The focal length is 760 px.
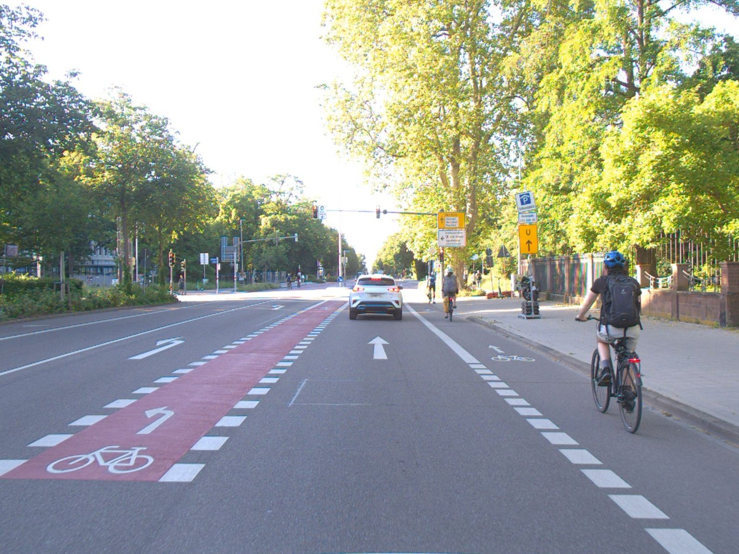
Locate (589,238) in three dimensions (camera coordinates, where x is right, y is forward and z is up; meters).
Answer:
(7.16, 24.62, 1.18)

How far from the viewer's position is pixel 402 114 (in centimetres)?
4229

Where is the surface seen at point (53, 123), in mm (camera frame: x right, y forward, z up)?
(-9494, 22625, 4391)

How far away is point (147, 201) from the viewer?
1607 inches

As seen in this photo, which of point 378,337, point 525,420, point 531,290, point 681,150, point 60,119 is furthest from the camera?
point 531,290

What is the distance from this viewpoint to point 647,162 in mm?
20199

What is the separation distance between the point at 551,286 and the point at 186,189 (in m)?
20.0

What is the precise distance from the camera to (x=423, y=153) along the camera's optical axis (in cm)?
5166

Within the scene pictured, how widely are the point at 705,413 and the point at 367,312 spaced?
18133 mm

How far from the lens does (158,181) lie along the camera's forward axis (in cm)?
4120

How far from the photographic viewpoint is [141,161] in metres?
38.7

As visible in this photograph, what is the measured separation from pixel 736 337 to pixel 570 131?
17838mm

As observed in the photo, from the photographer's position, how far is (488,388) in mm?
10134

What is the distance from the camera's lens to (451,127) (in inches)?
1761

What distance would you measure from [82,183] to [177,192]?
197 inches

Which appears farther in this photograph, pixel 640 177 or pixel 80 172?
pixel 80 172

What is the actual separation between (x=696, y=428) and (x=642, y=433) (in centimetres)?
82

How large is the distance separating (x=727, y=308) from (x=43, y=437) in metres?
15.6

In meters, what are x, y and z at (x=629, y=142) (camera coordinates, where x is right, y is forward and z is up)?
(7.24, 21.09, 3.57)

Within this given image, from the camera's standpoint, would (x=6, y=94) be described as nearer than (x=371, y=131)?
Yes

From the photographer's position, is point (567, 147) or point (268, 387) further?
point (567, 147)

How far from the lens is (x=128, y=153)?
39.9 meters

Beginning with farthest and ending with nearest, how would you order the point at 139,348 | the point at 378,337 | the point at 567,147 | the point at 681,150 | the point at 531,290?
the point at 531,290, the point at 567,147, the point at 681,150, the point at 378,337, the point at 139,348
